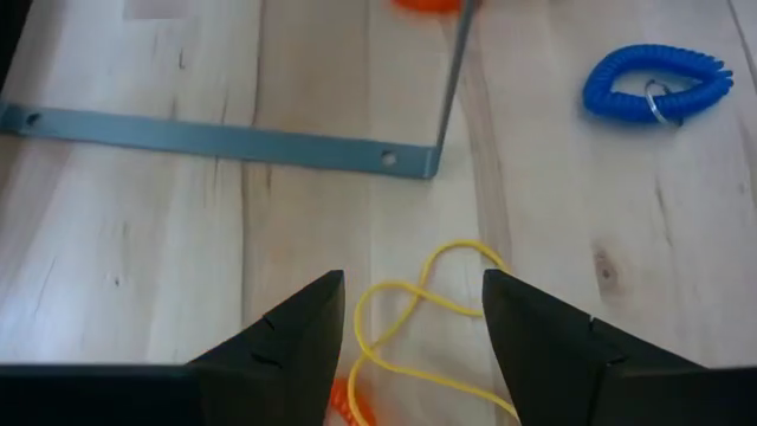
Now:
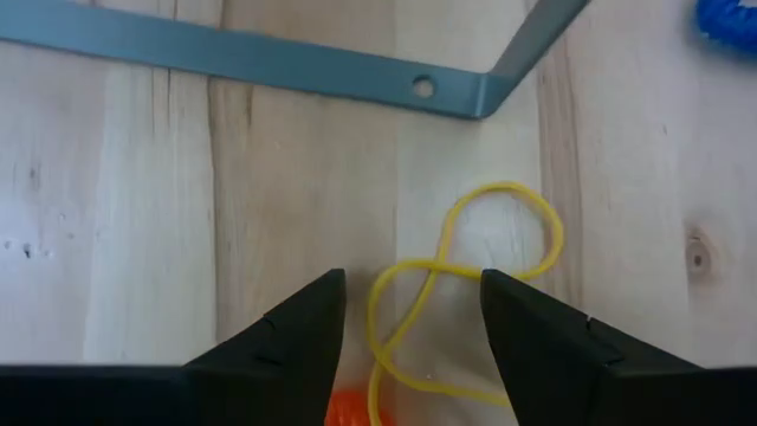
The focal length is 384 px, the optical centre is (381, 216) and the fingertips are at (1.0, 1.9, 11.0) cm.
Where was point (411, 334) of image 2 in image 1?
[393, 340]
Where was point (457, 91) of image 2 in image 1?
[411, 160]
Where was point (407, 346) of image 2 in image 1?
[387, 349]
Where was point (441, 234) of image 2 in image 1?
[407, 264]
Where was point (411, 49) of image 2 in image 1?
[379, 133]
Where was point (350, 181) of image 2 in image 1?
[338, 227]
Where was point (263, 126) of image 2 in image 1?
[278, 192]
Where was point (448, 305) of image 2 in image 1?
[419, 318]
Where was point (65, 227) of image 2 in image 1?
[141, 265]
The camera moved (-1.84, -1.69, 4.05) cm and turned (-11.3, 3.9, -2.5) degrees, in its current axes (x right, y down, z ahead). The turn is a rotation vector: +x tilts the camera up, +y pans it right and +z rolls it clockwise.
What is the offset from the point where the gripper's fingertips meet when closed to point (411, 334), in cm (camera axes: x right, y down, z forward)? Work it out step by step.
Same point in image 1: (393, 340)
Lens distortion: small
With the camera's turn undone = (393, 340) rotated by (11.3, -3.9, 2.5) degrees = (363, 260)
Parallax in y = 260 − 334 = -74 px
Pixels from centre = 260 − 216 = 44 px
Depth = (focal length × move down − pixels from centre × move ahead) / parallax = (384 × (-1.69) − 44 × 4.05) / (-74) = (-648.96 − 178.2) / (-74) = -827.16 / (-74) = 11.2 cm
Right of the camera = (x − centre x) × depth / focal length = (411 − 381) × 11.2 / 384 = 0.9 cm
Down from the camera = (y − centre y) × depth / focal length = (334 − 216) × 11.2 / 384 = 3.4 cm
Offset = (right, down, depth) − fingertips = (0.9, 3.4, 11.2) − (1.0, 1.9, 11.0) = (-0.1, 1.5, 0.2) cm
Between the fingers? maybe
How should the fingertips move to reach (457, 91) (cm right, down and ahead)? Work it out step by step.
Same point in image 1: (411, 160)
Lens distortion: small
With the camera's turn undone = (411, 160) rotated by (11.3, -3.9, 2.5) degrees = (390, 80)
Parallax in x = 390 − 457 = -67 px
Pixels from centre = 390 − 381 = 9 px
Depth = (focal length × move right − pixels from centre × move ahead) / parallax = (384 × (-1.84) − 9 × 4.05) / (-67) = (-706.56 − 36.45) / (-67) = -743.01 / (-67) = 11.1 cm
Right of the camera = (x − centre x) × depth / focal length = (457 − 381) × 11.1 / 384 = 2.2 cm
Down from the camera = (y − centre y) × depth / focal length = (91 − 216) × 11.1 / 384 = -3.6 cm
Offset = (right, down, depth) − fingertips = (2.2, -3.6, 11.1) − (1.0, 1.9, 11.0) = (1.2, -5.5, 0.1) cm
Between the fingers? no
